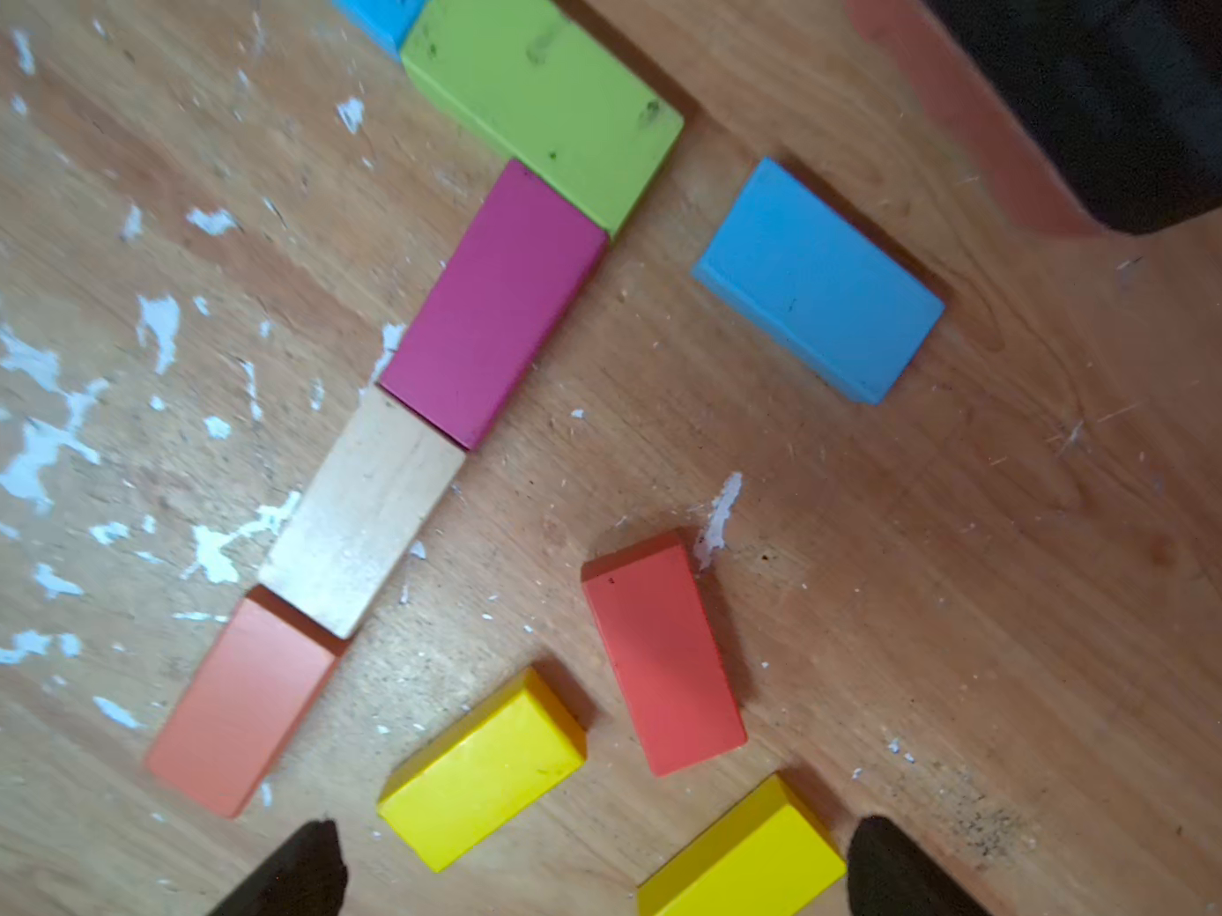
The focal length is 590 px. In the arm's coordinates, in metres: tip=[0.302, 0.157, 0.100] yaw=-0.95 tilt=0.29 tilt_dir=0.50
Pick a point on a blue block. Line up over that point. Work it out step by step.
Blue block: pixel (793, 266)
Where the gripper would land: (591, 641)
Offset right in the image ≈ 0.050 m
Offset up in the image ≈ 0.099 m
Image right, in the arm's axes = (cos(yaw), sin(yaw)) = (cos(-0.95), sin(-0.95)) = (0.582, -0.813)
Image up, in the arm's axes = (-sin(yaw), cos(yaw)) = (0.813, 0.582)
Move = offset right × image right + offset up × image up = 0.050 × (0.582, -0.813) + 0.099 × (0.813, 0.582) = (0.110, 0.017) m
Goal = tip + move = (0.302, 0.157) + (0.110, 0.017) = (0.412, 0.174) m
Length of the move = √(0.110² + 0.017²) = 0.111 m
Lined up before the move (within 0.02 m)? 0.111 ≥ 0.02, so no
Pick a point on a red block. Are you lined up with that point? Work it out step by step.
Red block: pixel (640, 588)
Where the gripper would land: (591, 641)
Offset right in the image ≈ 0.013 m
Offset up in the image ≈ 0.020 m
Image right, in the arm's axes = (cos(yaw), sin(yaw)) = (cos(-0.95), sin(-0.95)) = (0.582, -0.813)
Image up, in the arm's axes = (-sin(yaw), cos(yaw)) = (0.813, 0.582)
Move = offset right × image right + offset up × image up = 0.013 × (0.582, -0.813) + 0.020 × (0.813, 0.582) = (0.024, 0.001) m
Goal = tip + move = (0.302, 0.157) + (0.024, 0.001) = (0.326, 0.158) m
Length of the move = √(0.024² + 0.001²) = 0.024 m
Lined up (within 0.02 m)? 0.024 ≥ 0.02, so no
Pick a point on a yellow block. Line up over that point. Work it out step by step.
Yellow block: pixel (751, 871)
Where the gripper would land: (591, 641)
Offset right in the image ≈ 0.049 m
Offset up in the image ≈ -0.065 m
Image right, in the arm's axes = (cos(yaw), sin(yaw)) = (cos(-0.95), sin(-0.95)) = (0.582, -0.813)
Image up, in the arm's axes = (-sin(yaw), cos(yaw)) = (0.813, 0.582)
Move = offset right × image right + offset up × image up = 0.049 × (0.582, -0.813) + (-0.065) × (0.813, 0.582) = (-0.024, -0.078) m
Goal = tip + move = (0.302, 0.157) + (-0.024, -0.078) = (0.278, 0.079) m
Length of the move = √((-0.024)² + (-0.078)²) = 0.082 m
Lined up before the move (within 0.02 m)? 0.082 ≥ 0.02, so no
